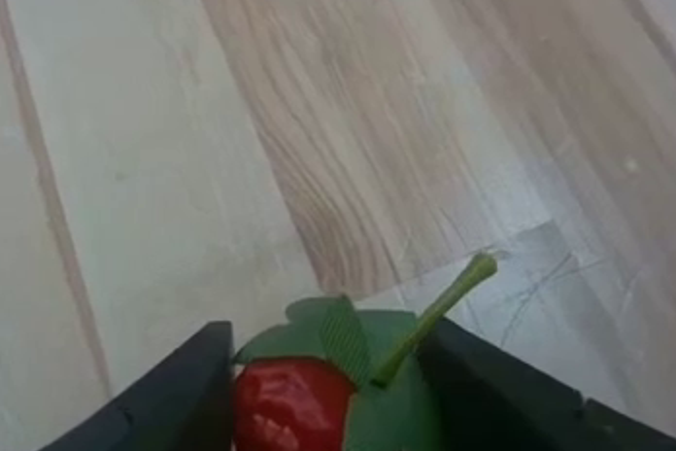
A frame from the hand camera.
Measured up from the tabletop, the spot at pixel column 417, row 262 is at 0 millimetres.
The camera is 116 millimetres above the tabletop.
